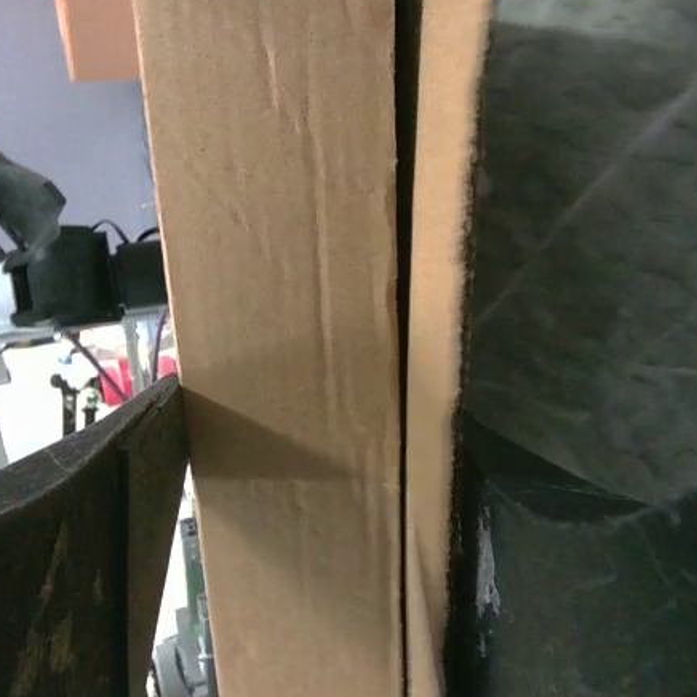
The fingertips would come level with the box at (280, 50) after a forward move of 0.02m.
